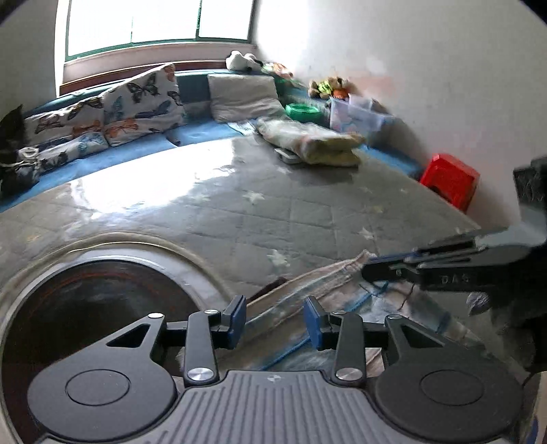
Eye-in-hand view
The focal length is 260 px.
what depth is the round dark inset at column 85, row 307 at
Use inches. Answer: ~7.2in
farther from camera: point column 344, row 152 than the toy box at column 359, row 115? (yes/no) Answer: no
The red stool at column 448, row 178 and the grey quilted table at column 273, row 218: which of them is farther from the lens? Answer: the red stool
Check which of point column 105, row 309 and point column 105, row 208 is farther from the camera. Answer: point column 105, row 208
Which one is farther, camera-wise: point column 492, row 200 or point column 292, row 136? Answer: point column 492, row 200
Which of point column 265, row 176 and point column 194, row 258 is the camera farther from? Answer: point column 265, row 176
